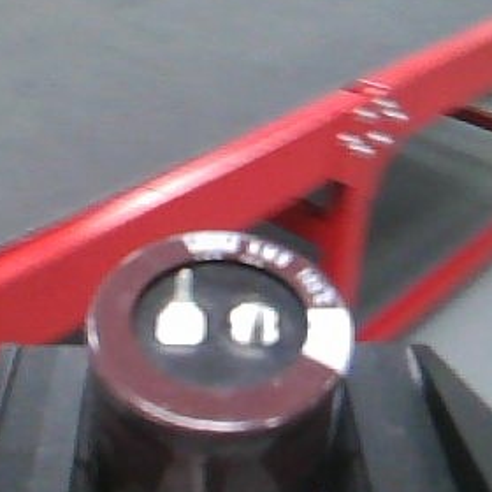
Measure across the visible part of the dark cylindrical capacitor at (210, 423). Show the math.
Physical size ≈ 3.0 cm
Edge pixels: (84, 399), (335, 447)
Size in the image = √((335 - 84)² + (447 - 399)²) = 256 px
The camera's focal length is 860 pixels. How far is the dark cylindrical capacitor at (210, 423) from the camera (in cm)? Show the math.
Depth = focal length × physical size / size in the image = 860 × 3.0 / 256 = 10.1 cm
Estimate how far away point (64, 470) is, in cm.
9.0
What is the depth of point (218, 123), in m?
0.895
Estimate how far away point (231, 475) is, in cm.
9.7
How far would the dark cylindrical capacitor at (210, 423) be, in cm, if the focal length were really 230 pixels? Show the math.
Depth = focal length × physical size / size in the image = 230 × 3.0 / 256 = 2.7 cm
